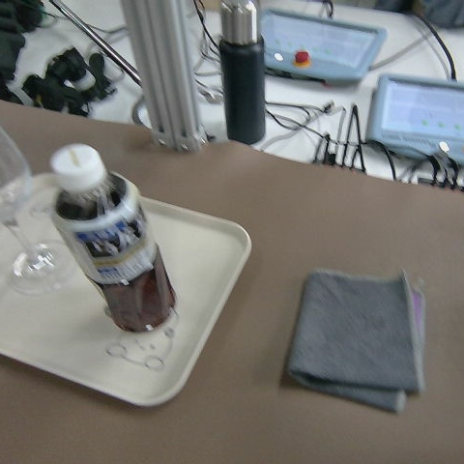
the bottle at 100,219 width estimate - 61 mm
